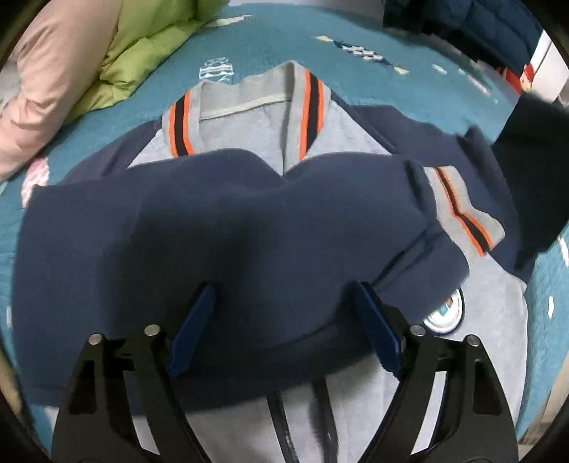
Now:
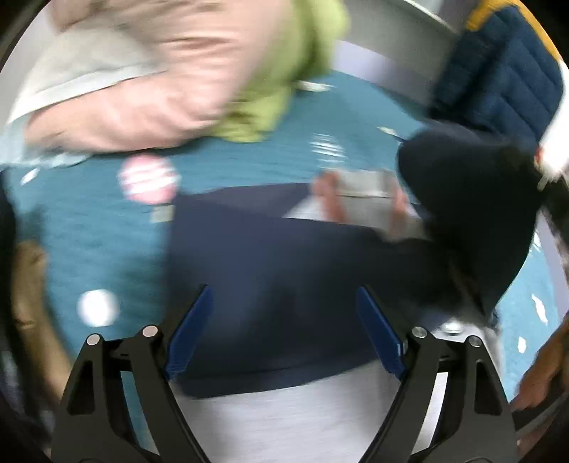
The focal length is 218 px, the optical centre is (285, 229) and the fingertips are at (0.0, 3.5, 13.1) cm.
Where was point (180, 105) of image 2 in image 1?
[32, 103]
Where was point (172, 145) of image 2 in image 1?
[46, 141]
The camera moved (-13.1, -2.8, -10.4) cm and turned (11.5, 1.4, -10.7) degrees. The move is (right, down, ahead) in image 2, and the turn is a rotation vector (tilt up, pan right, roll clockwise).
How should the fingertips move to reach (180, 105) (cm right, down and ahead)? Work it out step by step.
In image 1: (32, 103)
Lens distortion: too large to triangulate
Estimated depth ≈ 19.3 cm
Right of the camera ≈ -11.7 cm
Down from the camera ≈ -13.9 cm
Offset = (right, down, depth) − fingertips = (-11.7, -13.9, 19.3) − (0.0, 3.5, 13.1) = (-11.7, -17.4, 6.2) cm
Between the fingers? no
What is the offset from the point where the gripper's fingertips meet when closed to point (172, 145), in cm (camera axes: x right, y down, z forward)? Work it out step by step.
In image 1: (46, 141)
Lens distortion: too large to triangulate
Estimated depth ≈ 24.3 cm
Right of the camera ≈ -14.8 cm
Down from the camera ≈ -11.1 cm
Offset = (right, down, depth) − fingertips = (-14.8, -11.1, 24.3) − (0.0, 3.5, 13.1) = (-14.8, -14.6, 11.2) cm
Between the fingers? no
